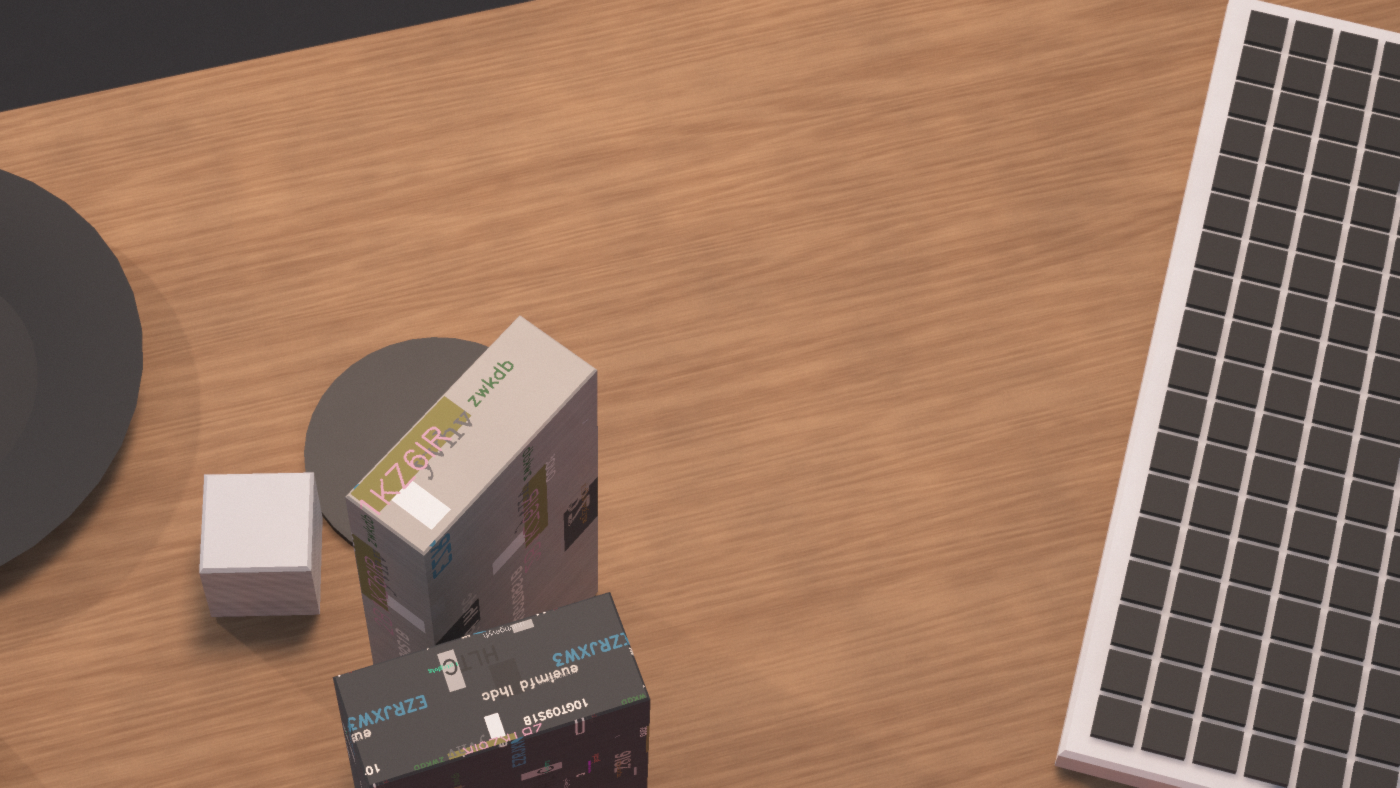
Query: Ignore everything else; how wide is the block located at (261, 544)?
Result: approximately 4.3 cm
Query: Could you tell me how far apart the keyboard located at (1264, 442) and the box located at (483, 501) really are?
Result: approximately 34.3 cm
